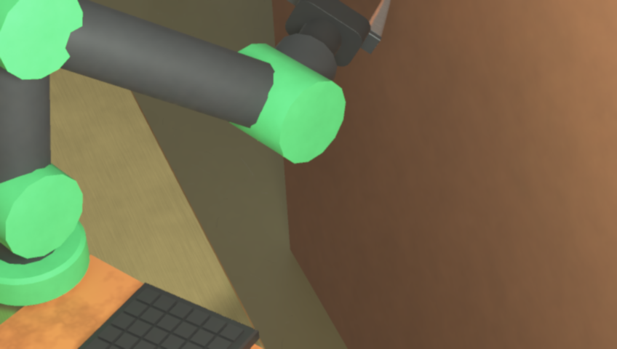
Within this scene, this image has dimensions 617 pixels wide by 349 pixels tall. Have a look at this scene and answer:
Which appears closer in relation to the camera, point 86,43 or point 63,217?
point 86,43

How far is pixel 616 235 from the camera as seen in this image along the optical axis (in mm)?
1382

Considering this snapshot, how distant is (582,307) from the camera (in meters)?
1.500

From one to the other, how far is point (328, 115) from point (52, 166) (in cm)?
26.6

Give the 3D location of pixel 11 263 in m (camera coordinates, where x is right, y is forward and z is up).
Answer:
(-0.280, 1.398, -0.084)

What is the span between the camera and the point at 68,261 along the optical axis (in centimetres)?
139.9

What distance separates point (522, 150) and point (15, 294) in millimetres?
536

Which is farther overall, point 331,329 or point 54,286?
point 331,329

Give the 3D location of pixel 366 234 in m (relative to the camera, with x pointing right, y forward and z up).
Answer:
(0.084, 2.157, -0.087)

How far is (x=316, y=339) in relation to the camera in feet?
8.053

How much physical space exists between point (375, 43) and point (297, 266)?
3.638 ft

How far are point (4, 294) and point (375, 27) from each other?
46.6cm

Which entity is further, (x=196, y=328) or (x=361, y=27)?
(x=361, y=27)

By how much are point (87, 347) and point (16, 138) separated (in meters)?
0.198

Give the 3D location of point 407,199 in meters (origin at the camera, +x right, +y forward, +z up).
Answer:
(0.129, 1.938, -0.033)

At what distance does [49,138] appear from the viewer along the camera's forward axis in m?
1.348

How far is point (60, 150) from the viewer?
5.216ft

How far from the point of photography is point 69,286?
140.9 cm

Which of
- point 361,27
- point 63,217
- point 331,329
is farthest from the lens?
point 331,329

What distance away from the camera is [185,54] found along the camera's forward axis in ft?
4.402

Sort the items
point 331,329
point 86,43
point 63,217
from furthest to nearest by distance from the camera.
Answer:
1. point 331,329
2. point 63,217
3. point 86,43

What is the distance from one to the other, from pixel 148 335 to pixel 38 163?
185mm

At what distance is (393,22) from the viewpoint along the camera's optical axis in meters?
1.806
